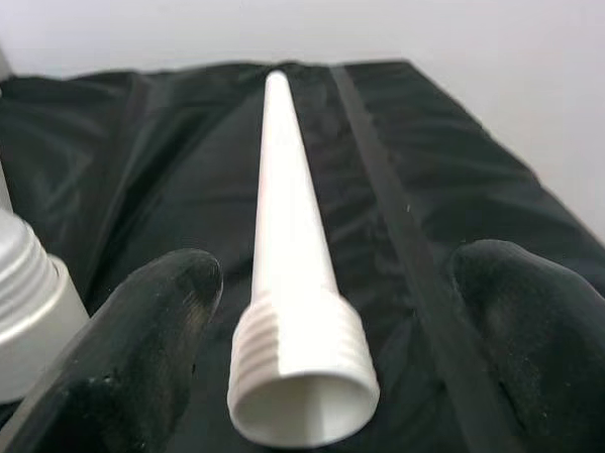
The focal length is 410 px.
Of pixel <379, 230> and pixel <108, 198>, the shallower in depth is pixel <379, 230>.
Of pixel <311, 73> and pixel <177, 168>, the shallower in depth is pixel <177, 168>.
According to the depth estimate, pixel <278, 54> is 0.456m from the camera.
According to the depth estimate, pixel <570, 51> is 0.448m from the camera.
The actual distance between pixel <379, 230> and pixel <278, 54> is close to 0.311m.
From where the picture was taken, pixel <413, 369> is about 0.139m away.
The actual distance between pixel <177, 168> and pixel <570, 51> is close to 0.441m.
